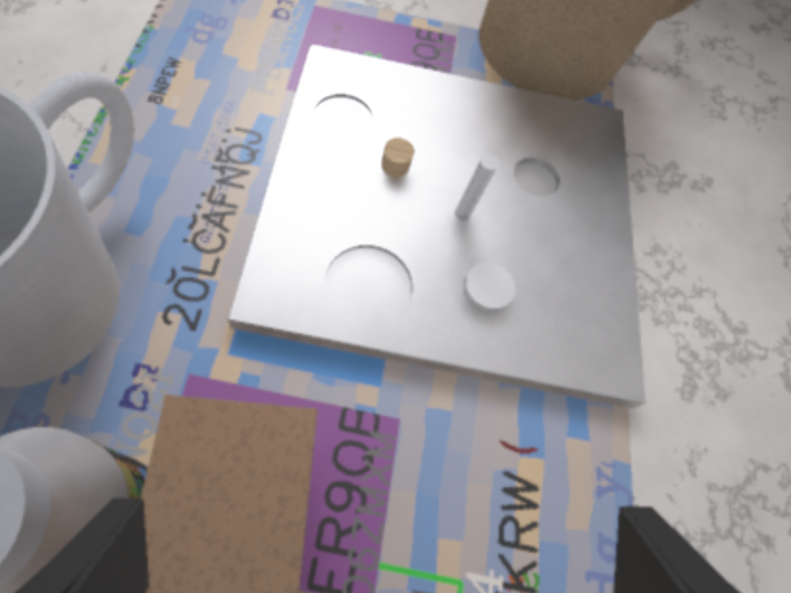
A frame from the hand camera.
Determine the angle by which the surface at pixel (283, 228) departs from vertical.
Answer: 90°
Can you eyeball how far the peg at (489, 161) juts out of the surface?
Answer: 4.4 centimetres
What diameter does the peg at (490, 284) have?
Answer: 2.3 centimetres
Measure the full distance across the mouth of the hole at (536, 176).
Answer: 2.6 centimetres
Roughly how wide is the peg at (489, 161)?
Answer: 0.8 centimetres
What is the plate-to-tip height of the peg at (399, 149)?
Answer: 1.3 centimetres
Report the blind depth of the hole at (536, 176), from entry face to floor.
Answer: 0.5 centimetres
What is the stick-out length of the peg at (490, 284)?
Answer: 0.6 centimetres
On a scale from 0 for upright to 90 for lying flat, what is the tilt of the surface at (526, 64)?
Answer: 2°
